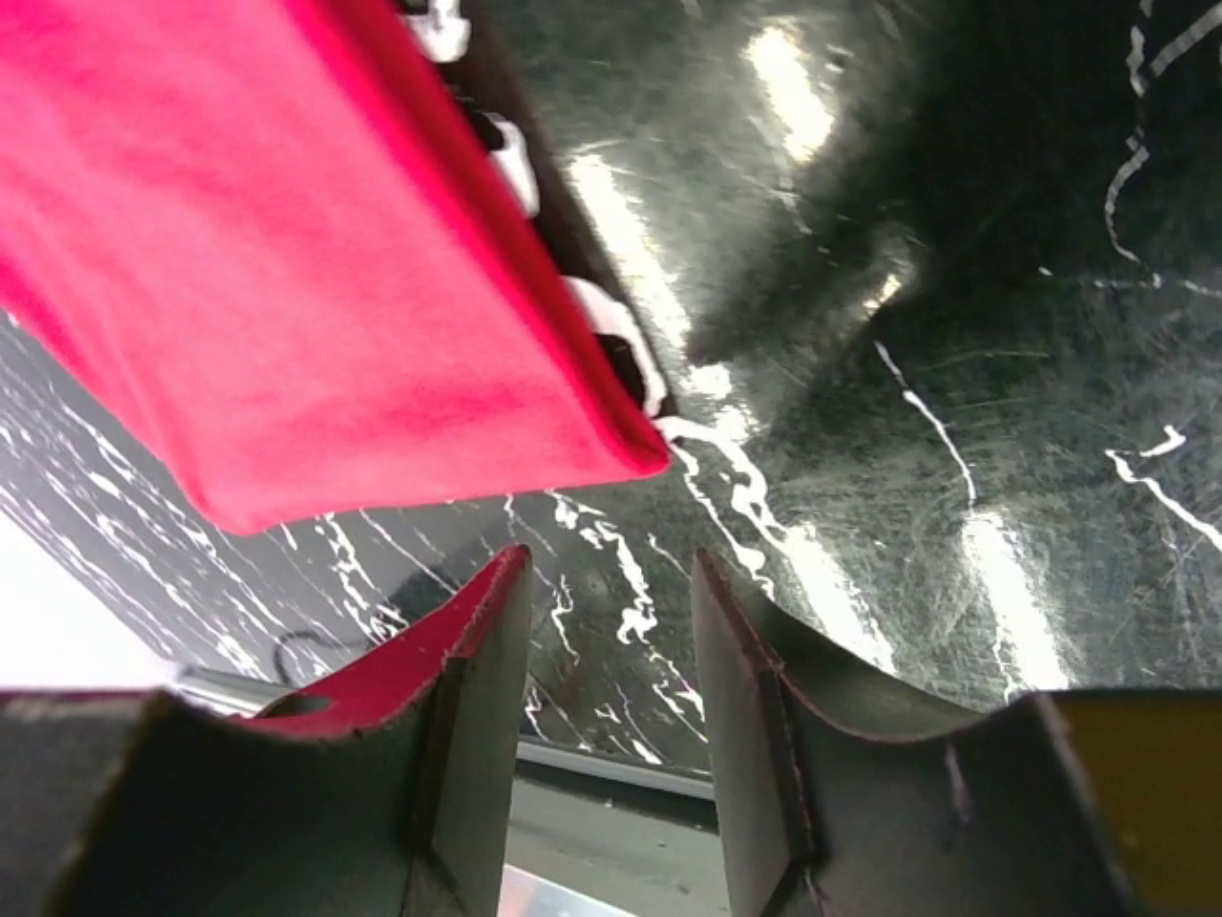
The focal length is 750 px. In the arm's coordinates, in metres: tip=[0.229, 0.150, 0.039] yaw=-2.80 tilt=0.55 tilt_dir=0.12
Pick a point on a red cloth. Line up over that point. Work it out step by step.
Red cloth: pixel (264, 239)
Where the gripper would land: (682, 469)
Gap right in the image: about -0.103 m
Gap up in the image: about 0.038 m
Image right, in the arm's axes = (cos(yaw), sin(yaw)) = (cos(-2.80), sin(-2.80)) = (-0.942, -0.335)
Image up, in the arm's axes = (-sin(yaw), cos(yaw)) = (0.335, -0.942)
Move = gap right * image right + gap up * image up = -0.103 * (-0.942, -0.335) + 0.038 * (0.335, -0.942) = (0.110, -0.001) m
New position = tip + move = (0.229, 0.150) + (0.110, -0.001) = (0.339, 0.149) m
Distance to move = sqrt(0.110^2 + (-0.001)^2) = 0.110 m
Lined up before moving (within 0.02 m)? 0.110 >= 0.02, so no
